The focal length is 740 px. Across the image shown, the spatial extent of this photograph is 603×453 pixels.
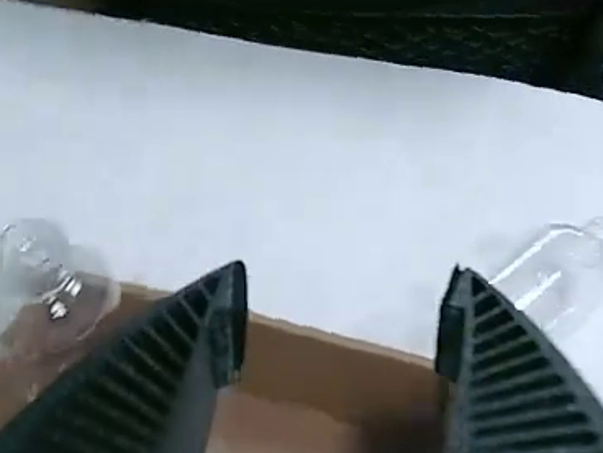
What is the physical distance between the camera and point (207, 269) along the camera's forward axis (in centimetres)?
34.7

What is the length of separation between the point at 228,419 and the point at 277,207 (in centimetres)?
11.7

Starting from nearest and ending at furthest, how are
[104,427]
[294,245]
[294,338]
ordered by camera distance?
[104,427] < [294,338] < [294,245]

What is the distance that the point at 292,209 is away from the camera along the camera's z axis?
375mm

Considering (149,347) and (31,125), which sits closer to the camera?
(149,347)

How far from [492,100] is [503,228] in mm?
100

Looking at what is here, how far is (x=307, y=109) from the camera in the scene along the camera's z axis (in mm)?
424

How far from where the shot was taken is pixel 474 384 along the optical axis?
0.101 meters

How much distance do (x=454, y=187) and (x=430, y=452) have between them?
0.492 feet

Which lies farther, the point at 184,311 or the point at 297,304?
the point at 297,304

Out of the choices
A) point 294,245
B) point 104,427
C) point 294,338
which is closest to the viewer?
point 104,427

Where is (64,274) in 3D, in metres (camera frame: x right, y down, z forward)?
(-0.077, 0.016, 0.241)

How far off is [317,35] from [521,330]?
59.2 cm

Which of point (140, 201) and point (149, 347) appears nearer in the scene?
point (149, 347)

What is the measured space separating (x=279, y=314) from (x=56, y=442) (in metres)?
0.244

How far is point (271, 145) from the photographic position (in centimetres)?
40.3

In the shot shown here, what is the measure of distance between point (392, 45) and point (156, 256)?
39.6cm

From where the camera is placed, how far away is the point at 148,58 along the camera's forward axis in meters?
0.445

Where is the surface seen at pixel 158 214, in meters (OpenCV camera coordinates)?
(-0.071, -0.006, 0.366)

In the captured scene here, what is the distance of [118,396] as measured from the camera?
0.100m

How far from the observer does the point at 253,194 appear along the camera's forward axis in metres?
0.380

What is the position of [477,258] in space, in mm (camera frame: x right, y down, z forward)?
(86, 15, 361)

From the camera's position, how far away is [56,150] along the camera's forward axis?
390mm
